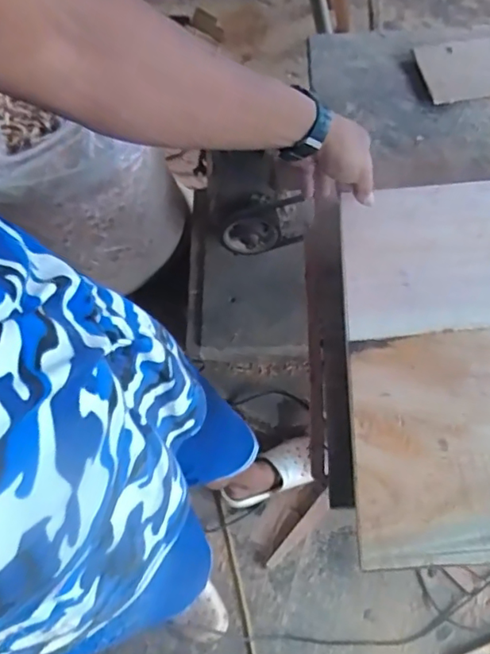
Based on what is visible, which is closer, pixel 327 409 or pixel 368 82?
pixel 327 409

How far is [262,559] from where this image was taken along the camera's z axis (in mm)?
1278

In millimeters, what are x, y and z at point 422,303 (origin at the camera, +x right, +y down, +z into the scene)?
(207, -24, 616)

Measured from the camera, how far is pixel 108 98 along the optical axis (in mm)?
398

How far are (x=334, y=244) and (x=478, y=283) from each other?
17.5cm

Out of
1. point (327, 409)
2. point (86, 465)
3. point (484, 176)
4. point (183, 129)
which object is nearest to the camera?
point (86, 465)

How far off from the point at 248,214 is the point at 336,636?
1011 mm

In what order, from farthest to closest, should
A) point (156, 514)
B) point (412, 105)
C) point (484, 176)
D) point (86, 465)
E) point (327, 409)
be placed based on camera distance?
1. point (412, 105)
2. point (484, 176)
3. point (327, 409)
4. point (156, 514)
5. point (86, 465)

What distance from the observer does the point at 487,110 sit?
0.750 m

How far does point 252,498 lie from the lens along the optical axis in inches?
51.03

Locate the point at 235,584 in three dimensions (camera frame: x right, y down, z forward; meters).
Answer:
(-0.018, 0.612, 1.251)

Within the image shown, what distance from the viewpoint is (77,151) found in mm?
1032

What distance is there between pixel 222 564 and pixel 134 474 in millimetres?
922

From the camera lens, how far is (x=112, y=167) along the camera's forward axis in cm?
113.9

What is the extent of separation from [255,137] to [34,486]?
1.142 feet

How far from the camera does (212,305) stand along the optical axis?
138.1cm

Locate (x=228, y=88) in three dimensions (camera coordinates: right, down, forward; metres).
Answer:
(-0.012, -0.195, 0.460)

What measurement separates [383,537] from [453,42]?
0.718 metres

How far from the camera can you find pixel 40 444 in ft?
1.048

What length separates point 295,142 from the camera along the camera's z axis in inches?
21.08

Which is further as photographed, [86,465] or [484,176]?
[484,176]

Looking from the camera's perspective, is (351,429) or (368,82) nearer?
(351,429)

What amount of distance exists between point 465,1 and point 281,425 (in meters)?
1.751
